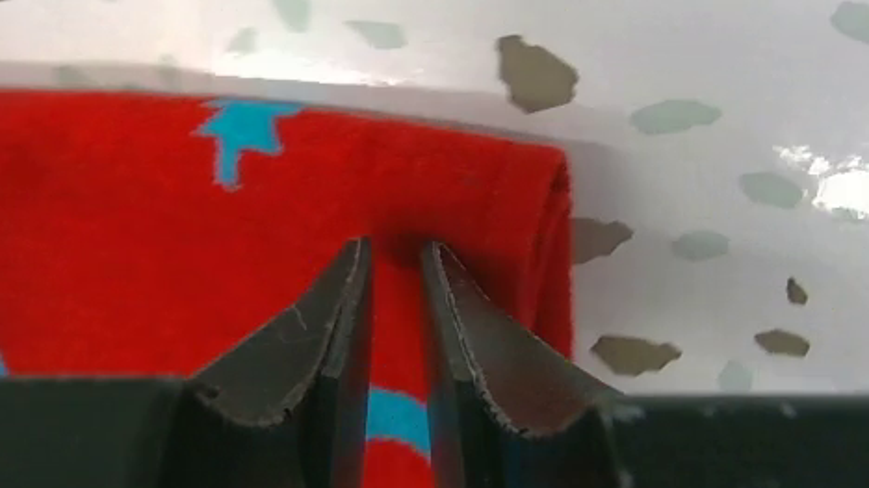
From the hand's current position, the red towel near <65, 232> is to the left.
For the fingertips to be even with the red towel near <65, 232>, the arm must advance 0.038 meters.
